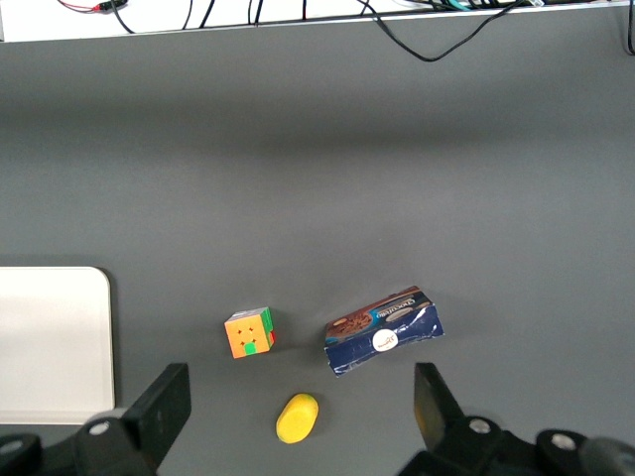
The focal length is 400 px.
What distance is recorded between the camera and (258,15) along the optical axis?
609 mm

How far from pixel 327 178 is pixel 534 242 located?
13.26 inches

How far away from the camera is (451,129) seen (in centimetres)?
61.0

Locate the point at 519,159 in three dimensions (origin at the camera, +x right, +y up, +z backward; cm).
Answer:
(30.3, 11.8, -61.2)

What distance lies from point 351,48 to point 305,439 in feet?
2.04

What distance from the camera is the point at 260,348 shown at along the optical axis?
1.842ft

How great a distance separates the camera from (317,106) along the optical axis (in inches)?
24.11

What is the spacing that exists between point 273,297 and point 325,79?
1.147ft

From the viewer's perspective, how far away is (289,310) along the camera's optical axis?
2.053 ft

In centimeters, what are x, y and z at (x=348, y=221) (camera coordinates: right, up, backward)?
(3.9, 2.1, -61.9)

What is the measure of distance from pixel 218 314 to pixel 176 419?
520 millimetres

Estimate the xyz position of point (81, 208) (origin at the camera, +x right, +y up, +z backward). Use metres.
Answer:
(-0.384, 0.042, -0.629)

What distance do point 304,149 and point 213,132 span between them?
0.471 feet

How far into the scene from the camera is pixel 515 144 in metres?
0.61

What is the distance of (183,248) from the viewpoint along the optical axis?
2.052 feet

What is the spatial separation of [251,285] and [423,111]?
1.252 feet

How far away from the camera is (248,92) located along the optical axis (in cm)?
61.3

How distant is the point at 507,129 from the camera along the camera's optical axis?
2.000 ft
